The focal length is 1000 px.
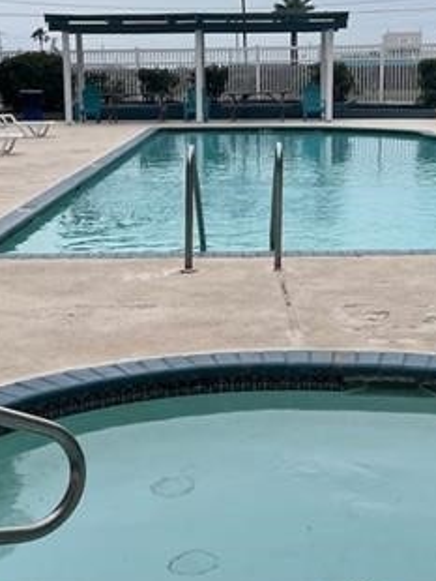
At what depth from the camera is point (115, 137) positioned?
21717 millimetres

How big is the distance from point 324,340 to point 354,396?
56cm

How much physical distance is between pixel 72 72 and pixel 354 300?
73.1 feet

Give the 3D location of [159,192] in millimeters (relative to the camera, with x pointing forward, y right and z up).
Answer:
(14570, -830, 1396)

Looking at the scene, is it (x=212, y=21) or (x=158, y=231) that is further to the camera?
(x=212, y=21)

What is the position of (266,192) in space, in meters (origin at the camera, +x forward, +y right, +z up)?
(14.61, 0.70, 1.40)

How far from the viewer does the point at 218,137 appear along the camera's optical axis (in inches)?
932

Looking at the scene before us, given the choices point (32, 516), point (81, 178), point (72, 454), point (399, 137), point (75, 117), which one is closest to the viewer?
point (72, 454)

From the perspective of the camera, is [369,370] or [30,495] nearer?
[30,495]

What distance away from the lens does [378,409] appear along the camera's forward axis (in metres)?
5.12

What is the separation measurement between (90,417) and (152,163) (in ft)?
45.4

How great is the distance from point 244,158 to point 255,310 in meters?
13.2

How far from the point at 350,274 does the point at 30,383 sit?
3320 mm

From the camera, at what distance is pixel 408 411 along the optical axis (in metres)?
5.09

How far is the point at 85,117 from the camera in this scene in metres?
27.1

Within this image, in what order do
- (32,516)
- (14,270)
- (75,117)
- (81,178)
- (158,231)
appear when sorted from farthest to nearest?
(75,117)
(81,178)
(158,231)
(14,270)
(32,516)

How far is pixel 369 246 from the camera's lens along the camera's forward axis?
1046 centimetres

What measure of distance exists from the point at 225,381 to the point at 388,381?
845 mm

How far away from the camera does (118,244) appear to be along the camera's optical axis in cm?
1035

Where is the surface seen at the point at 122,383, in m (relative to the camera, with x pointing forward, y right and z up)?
(5.02, -0.48, -0.47)

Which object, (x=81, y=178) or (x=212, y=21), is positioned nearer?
(x=81, y=178)

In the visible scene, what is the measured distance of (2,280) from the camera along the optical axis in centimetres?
744

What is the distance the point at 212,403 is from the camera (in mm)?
5162
